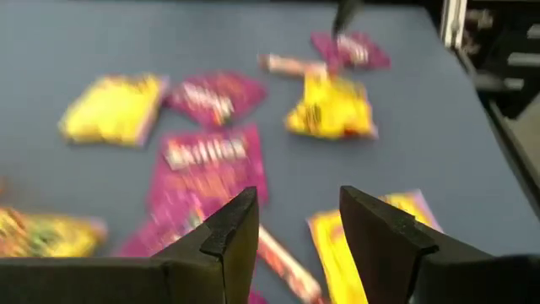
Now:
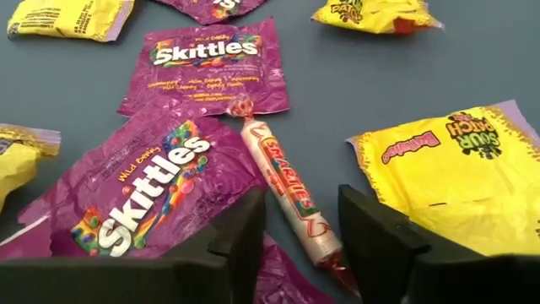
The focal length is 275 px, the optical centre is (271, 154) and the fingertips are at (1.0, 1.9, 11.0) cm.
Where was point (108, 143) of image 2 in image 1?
[141, 228]
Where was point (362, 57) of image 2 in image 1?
[321, 154]
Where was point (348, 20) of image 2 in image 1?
[309, 128]
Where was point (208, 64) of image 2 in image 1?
[209, 163]
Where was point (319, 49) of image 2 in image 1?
[290, 148]
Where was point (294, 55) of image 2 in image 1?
[272, 152]
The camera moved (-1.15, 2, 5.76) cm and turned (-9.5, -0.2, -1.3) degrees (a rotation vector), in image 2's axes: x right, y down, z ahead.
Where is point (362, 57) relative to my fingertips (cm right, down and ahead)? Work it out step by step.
Match in image 1: (321, 154)
Lens distortion: small
Corrected for the turn = (321, 154) rotated by (9.5, 0.2, 1.3) degrees = (323, 109)
Shift in y = 109 - 57 = 52 px
Pixels from centre = 109 - 154 = -45 px
Depth = (focal length * move down - pixels from centre * move ahead) / shift = (275 * 2 - (-45) * 5.76) / 52 = (550 - (-259.2)) / 52 = 809.2 / 52 = 15.6 cm
Right of the camera = (x - centre x) * depth / focal length = (362 - 271) * 15.6 / 275 = 5.2 cm
Down from the camera = (y - centre y) * depth / focal length = (57 - 154) * 15.6 / 275 = -5.5 cm
From the fingertips = (right, down, depth) - fingertips = (5.2, -5.5, 15.6) - (1.0, 1.9, 11.0) = (4.2, -7.4, 4.6) cm
Between the fingers? no
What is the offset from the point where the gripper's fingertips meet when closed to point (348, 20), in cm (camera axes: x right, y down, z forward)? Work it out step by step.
Match in image 1: (309, 128)
Lens distortion: small
Corrected for the turn = (309, 128) rotated by (9.5, 0.2, 1.3) degrees = (312, 82)
Shift in y = 82 - 20 = 62 px
Pixels from centre = 82 - 154 = -72 px
Depth = (focal length * move down - pixels from centre * move ahead) / shift = (275 * 2 - (-72) * 5.76) / 62 = (550 - (-414.72)) / 62 = 964.72 / 62 = 15.6 cm
Right of the camera = (x - centre x) * depth / focal length = (348 - 271) * 15.6 / 275 = 4.4 cm
Down from the camera = (y - centre y) * depth / focal length = (20 - 154) * 15.6 / 275 = -7.6 cm
From the fingertips = (right, down, depth) - fingertips = (4.4, -7.6, 15.6) - (1.0, 1.9, 11.0) = (3.4, -9.5, 4.6) cm
Between the fingers? no
